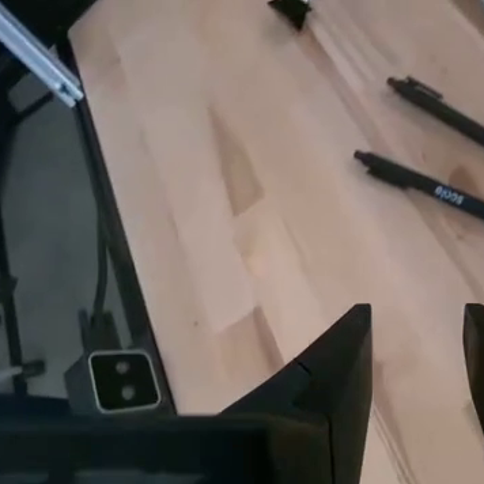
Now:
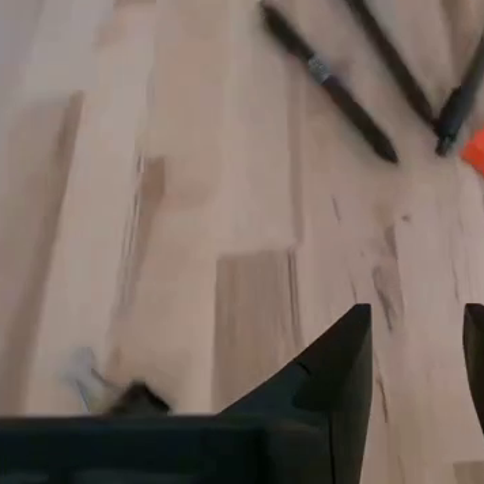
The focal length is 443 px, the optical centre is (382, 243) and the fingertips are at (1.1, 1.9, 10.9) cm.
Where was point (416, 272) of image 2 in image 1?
out of view
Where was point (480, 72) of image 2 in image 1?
out of view
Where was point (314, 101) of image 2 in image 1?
[458, 223]
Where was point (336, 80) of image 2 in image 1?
[472, 198]
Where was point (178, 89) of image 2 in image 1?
[333, 268]
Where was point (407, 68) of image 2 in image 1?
out of view
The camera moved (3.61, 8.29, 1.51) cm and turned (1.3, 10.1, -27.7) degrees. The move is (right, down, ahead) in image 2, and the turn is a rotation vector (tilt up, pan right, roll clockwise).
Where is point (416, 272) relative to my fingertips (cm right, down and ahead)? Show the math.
In image 1: out of view, so can't triangulate
Depth ≈ 20.0 cm
Right of the camera = (x − centre x) × depth ÷ focal length = (416 − 382) × 20.0 ÷ 443 = 1.5 cm
Down from the camera = (y − centre y) × depth ÷ focal length = (272 − 243) × 20.0 ÷ 443 = 1.3 cm
From the fingertips = (right, down, depth) − fingertips = (1.5, 1.3, 20.0) − (1.1, 1.9, 10.9) = (0.4, -0.6, 9.1) cm
Is that point where the fingertips would close? no
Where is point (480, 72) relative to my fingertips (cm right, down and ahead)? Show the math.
In image 1: out of view, so can't triangulate
Depth ≈ 23.2 cm
Right of the camera = (x − centre x) × depth ÷ focal length = (480 − 382) × 23.2 ÷ 443 = 5.1 cm
Down from the camera = (y − centre y) × depth ÷ focal length = (72 − 243) × 23.2 ÷ 443 = -9.0 cm
From the fingertips = (right, down, depth) − fingertips = (5.1, -9.0, 23.2) − (1.1, 1.9, 10.9) = (4.0, -10.9, 12.3) cm
Is that point where the fingertips would close? no
